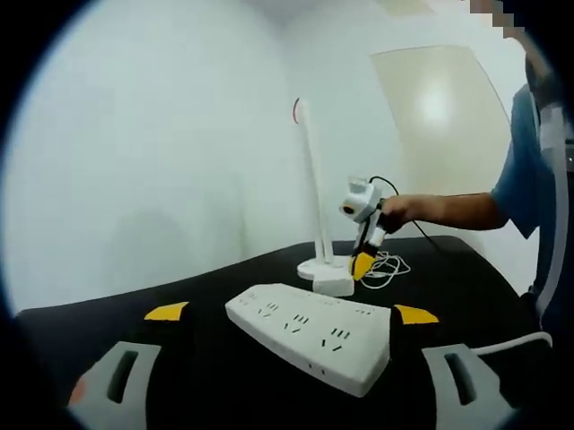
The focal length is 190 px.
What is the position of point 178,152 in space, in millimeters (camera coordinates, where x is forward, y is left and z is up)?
(438, 317, 187)

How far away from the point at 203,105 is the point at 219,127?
10.3 cm

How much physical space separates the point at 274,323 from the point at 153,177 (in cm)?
45.1

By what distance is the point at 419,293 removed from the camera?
0.708 feet

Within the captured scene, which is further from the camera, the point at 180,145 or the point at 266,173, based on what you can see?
the point at 266,173

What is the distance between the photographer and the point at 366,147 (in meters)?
0.71

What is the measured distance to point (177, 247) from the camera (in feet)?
1.40

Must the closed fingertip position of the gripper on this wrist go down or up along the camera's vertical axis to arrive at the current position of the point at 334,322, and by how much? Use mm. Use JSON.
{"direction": "down", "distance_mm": 40}

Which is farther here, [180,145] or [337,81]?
[337,81]

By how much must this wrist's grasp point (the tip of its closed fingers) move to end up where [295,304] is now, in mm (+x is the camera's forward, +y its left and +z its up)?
(70, -7, -42)

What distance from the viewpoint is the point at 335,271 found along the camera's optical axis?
0.35 metres

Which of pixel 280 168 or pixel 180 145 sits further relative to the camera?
pixel 280 168

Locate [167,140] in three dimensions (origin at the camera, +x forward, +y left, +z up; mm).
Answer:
(408, 344, 219)

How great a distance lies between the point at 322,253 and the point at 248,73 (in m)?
0.84

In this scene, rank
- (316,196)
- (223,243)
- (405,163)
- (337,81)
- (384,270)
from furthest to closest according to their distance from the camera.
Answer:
(337,81) > (405,163) > (223,243) > (316,196) > (384,270)

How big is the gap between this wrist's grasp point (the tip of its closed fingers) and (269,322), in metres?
0.07

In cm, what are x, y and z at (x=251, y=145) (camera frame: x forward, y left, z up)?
(67.5, 15.3, 28.2)

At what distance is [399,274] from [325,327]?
0.24 meters

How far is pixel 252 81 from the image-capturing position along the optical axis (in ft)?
2.25

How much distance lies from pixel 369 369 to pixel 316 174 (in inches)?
14.65

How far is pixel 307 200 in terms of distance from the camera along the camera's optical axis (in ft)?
3.07

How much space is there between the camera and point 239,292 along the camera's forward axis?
32.9 cm

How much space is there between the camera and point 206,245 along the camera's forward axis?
505mm

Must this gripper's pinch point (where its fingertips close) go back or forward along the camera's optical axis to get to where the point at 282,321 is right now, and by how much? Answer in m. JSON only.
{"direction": "forward", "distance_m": 0.041}

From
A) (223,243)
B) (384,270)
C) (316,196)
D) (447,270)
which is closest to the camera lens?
(447,270)

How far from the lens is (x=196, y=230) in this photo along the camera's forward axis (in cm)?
48.3

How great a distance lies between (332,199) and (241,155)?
1.409 feet
